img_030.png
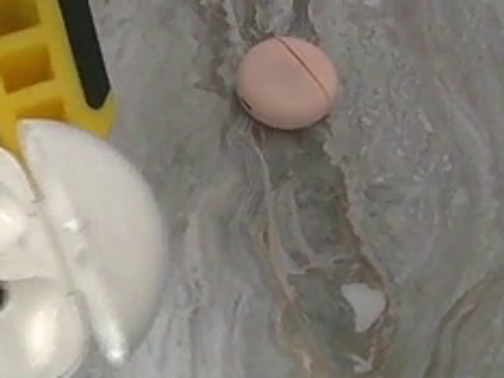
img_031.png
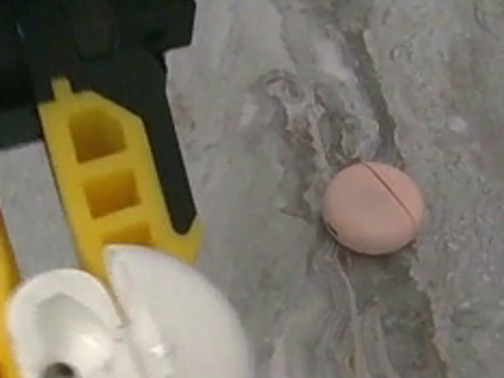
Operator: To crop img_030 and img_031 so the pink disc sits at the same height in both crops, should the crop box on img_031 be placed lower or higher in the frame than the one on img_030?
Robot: lower
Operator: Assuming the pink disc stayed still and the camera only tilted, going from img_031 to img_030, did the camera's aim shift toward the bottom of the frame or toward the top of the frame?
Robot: toward the bottom of the frame
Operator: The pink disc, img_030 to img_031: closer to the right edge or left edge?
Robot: right edge
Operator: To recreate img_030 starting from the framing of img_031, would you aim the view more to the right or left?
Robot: right
